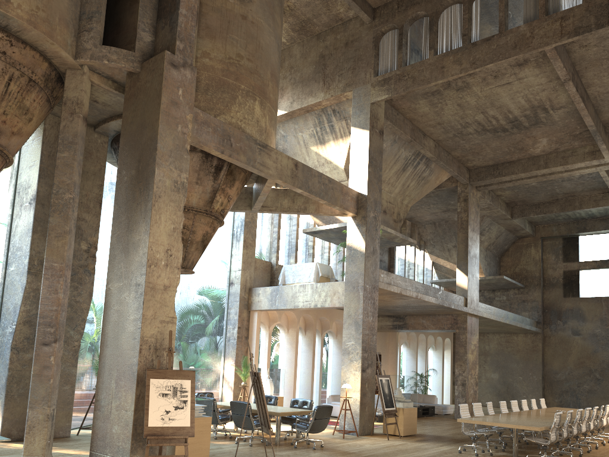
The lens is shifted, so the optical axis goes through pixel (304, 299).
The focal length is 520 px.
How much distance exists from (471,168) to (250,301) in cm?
999

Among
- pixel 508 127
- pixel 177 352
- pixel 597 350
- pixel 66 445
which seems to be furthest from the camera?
pixel 177 352

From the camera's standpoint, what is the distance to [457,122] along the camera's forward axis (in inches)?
636

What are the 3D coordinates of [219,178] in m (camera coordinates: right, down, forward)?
(-1.84, -2.60, 11.29)

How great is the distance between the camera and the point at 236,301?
1641 centimetres

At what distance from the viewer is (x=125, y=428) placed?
7.58 m

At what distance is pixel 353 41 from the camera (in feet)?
48.4

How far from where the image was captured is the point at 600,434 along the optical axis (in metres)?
15.0

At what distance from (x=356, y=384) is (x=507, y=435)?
13.4 ft

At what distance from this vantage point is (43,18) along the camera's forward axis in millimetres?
7724

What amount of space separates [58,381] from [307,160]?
36.6 feet

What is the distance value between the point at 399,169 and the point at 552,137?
16.1 ft

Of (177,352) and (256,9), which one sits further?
(177,352)

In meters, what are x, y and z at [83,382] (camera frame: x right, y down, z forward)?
(-17.69, 6.65, 41.84)

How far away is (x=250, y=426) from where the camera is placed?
1064cm

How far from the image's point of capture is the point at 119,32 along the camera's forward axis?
10727 mm

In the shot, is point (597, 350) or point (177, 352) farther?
point (177, 352)

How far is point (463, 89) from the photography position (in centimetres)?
1427

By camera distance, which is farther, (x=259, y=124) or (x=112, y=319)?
(x=259, y=124)

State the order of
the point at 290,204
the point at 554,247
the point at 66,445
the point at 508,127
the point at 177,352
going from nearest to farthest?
1. the point at 66,445
2. the point at 290,204
3. the point at 508,127
4. the point at 554,247
5. the point at 177,352

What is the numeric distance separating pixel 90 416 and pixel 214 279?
24807 mm

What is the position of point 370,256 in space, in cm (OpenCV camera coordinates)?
(175, -114, 1380)

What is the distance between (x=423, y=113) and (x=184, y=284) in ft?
150
